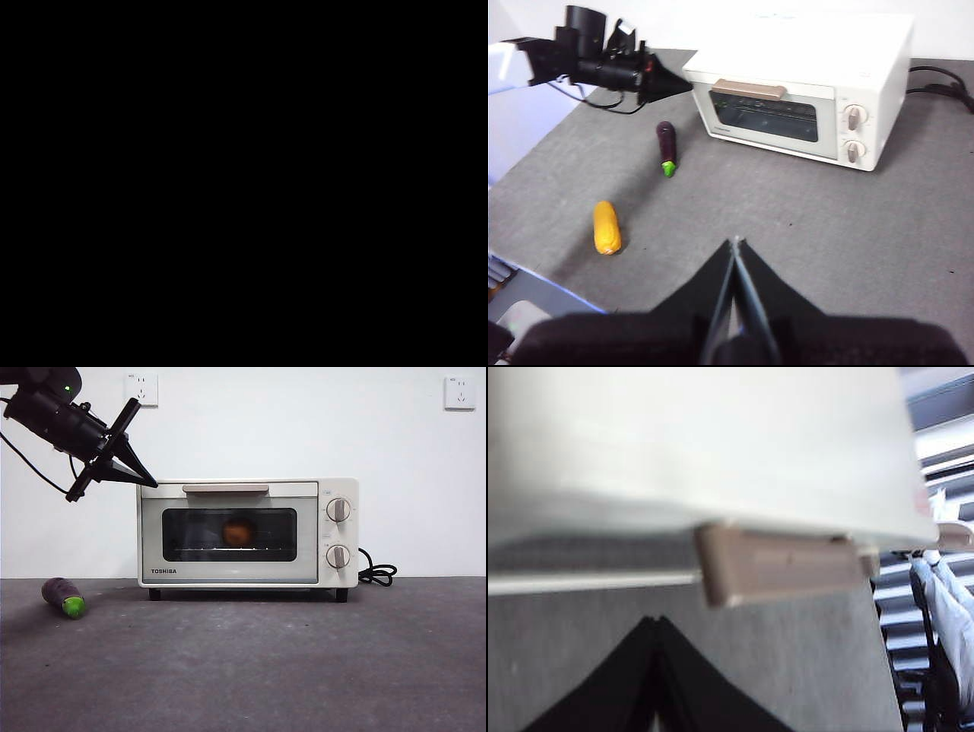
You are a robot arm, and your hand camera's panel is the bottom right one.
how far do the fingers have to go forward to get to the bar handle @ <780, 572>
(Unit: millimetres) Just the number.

70

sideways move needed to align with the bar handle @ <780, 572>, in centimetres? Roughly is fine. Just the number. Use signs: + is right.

+4

